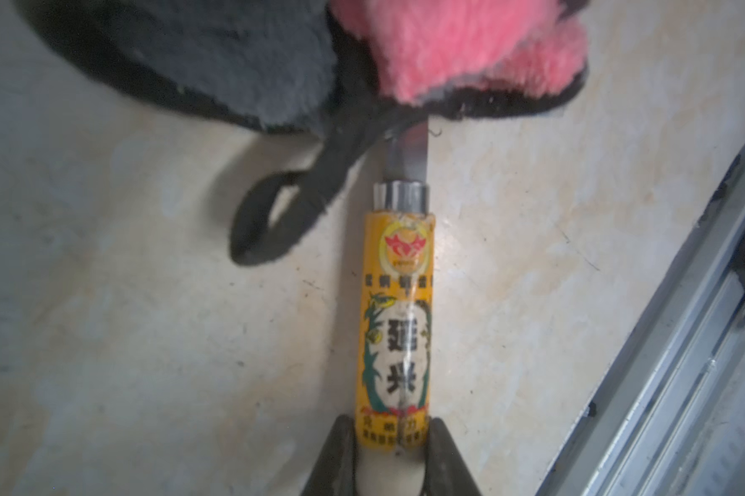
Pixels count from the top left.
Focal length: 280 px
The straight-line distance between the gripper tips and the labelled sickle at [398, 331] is 4.0 centimetres.
